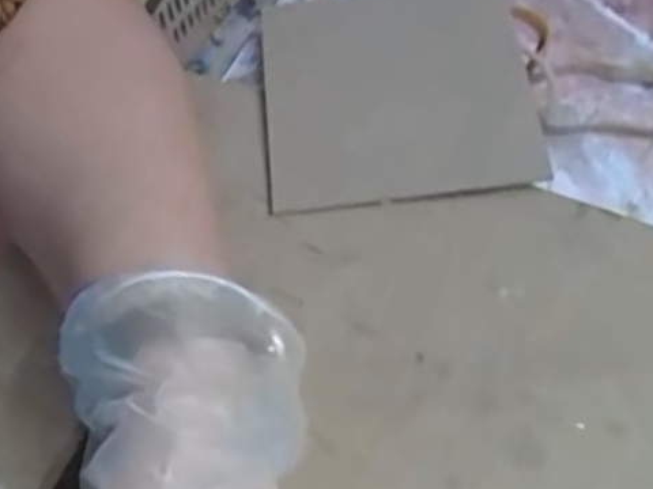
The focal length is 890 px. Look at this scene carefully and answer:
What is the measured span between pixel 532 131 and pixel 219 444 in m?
0.190

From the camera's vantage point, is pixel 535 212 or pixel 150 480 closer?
pixel 150 480

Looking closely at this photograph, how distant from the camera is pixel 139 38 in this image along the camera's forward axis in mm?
319

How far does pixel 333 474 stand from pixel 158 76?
14.7 cm

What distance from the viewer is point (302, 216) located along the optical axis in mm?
333

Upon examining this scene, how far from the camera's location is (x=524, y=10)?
0.384m

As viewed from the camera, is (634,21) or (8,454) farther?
(634,21)

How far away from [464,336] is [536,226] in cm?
5.3

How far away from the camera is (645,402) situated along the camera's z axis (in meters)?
0.290

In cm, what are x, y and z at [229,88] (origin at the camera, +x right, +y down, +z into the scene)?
(-4.0, -6.5, 37.3)

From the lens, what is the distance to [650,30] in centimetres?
37.9

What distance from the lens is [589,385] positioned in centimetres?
29.3

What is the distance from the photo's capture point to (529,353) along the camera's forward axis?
0.302 meters

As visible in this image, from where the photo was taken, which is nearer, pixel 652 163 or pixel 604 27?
pixel 652 163

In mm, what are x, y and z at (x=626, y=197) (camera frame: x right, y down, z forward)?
(116, -18, 338)

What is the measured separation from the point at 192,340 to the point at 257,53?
17.3cm

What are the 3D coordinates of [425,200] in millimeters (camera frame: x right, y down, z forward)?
(37, -17, 333)

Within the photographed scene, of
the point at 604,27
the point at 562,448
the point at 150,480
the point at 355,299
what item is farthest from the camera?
the point at 604,27

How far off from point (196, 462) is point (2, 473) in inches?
3.94

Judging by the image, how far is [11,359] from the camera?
1.020 feet

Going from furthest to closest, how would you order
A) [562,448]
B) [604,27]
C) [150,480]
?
[604,27], [562,448], [150,480]

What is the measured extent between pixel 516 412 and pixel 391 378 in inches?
1.69

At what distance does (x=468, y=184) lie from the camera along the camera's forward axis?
33.6cm
